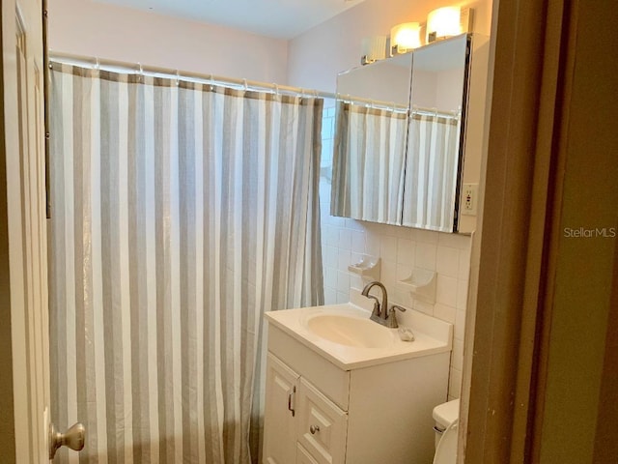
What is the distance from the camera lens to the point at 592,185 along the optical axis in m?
0.55

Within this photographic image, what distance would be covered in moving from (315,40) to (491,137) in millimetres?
2231

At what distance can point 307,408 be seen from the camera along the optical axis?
1.72m

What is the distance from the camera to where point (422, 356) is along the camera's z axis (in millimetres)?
1665

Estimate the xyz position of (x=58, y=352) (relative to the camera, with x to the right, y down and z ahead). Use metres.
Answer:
(-1.00, 0.48, 1.78)

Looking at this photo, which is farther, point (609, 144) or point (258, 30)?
point (258, 30)

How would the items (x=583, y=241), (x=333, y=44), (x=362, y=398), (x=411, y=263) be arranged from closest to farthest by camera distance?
1. (x=583, y=241)
2. (x=362, y=398)
3. (x=411, y=263)
4. (x=333, y=44)

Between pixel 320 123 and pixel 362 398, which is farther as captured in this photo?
pixel 320 123

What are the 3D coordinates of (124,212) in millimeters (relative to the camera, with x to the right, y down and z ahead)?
(-766, -82, 1846)

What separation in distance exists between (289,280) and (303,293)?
0.12 meters

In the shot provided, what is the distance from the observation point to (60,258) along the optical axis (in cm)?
174

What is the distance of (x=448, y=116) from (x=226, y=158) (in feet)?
3.18

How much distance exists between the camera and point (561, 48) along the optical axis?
1.69 ft

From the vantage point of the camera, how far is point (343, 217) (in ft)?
7.38

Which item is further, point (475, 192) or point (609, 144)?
point (475, 192)

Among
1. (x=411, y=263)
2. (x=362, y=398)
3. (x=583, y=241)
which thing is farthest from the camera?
(x=411, y=263)

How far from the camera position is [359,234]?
2252mm

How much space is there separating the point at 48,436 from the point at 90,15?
2.22 meters

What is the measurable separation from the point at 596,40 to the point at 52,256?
1.81 metres

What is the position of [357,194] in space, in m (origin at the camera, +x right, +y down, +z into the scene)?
(0.24, -0.18, 2.15)

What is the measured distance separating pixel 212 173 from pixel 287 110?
480mm

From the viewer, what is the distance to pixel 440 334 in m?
1.76

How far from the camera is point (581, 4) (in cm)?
51
